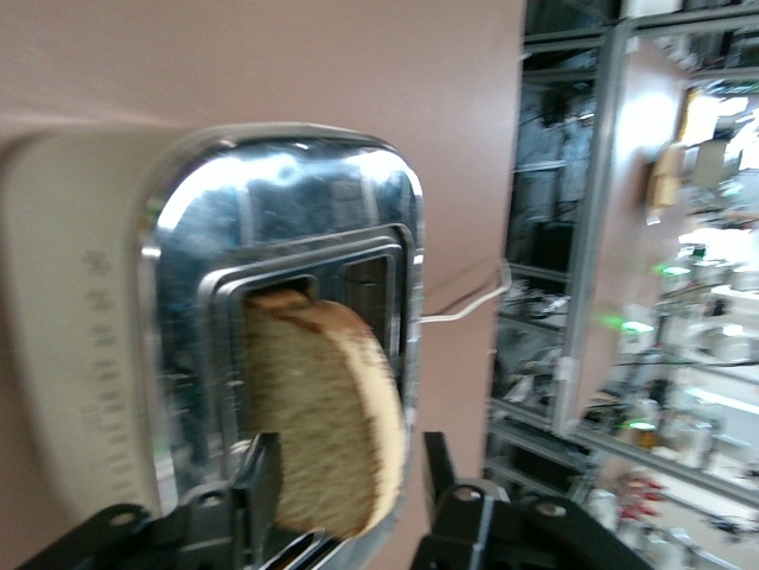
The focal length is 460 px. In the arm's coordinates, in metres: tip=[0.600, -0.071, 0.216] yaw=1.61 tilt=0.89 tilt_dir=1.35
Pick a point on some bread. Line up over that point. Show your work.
Bread: at (319, 428)
Where the gripper would land: (331, 442)
Error right in the picture ≈ 0.000 m
Error up in the picture ≈ 0.003 m
Picture right, in the arm's axes = (cos(yaw), sin(yaw)) = (cos(1.61), sin(1.61)) = (-0.039, 0.999)
Picture up, in the arm's axes = (-sin(yaw), cos(yaw)) = (-0.999, -0.039)
Move = error right × picture right + error up × picture up = 0.000 × (-0.039, 0.999) + 0.003 × (-0.999, -0.039) = (-0.003, 0.000) m
Goal = tip + move = (0.600, -0.071) + (-0.003, 0.000) = (0.597, -0.071) m
Distance to move = √((-0.003)² + 0.000²) = 0.003 m
Lined up before moving (within 0.02 m)? 0.003 < 0.02, so yes
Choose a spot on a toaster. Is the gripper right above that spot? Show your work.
Toaster: at (284, 225)
Where the gripper would land: (331, 442)
Error right in the picture ≈ 0.006 m (measured parallel to the ground, though from here the point appears left of the landing spot)
Error up in the picture ≈ 0.077 m
Picture right, in the arm's axes = (cos(yaw), sin(yaw)) = (cos(1.61), sin(1.61)) = (-0.039, 0.999)
Picture up, in the arm's axes = (-sin(yaw), cos(yaw)) = (-0.999, -0.039)
Move = error right × picture right + error up × picture up = 0.006 × (-0.039, 0.999) + 0.077 × (-0.999, -0.039) = (-0.077, 0.003) m
Goal = tip + move = (0.600, -0.071) + (-0.077, 0.003) = (0.523, -0.068) m
Distance to move = √((-0.077)² + 0.003²) = 0.077 m
Lined up (within 0.02 m)? 0.077 ≥ 0.02, so no
